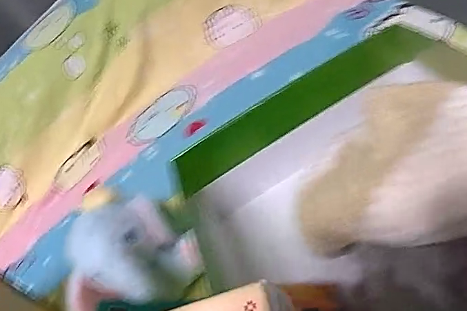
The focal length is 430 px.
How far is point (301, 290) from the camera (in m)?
0.217
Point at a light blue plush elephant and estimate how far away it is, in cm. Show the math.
Location: (124, 252)
Opposite edges: (107, 202), (140, 303)
Size in pixels = sqrt((140 - 107)^2 + (303 - 202)^2) = 106 px
True size ≈ 7.0 cm
Distance from the camera = focal length * true size / size in pixels = 430 * 7.0 / 106 = 28.4 cm
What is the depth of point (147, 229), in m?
0.277
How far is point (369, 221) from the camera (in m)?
0.171
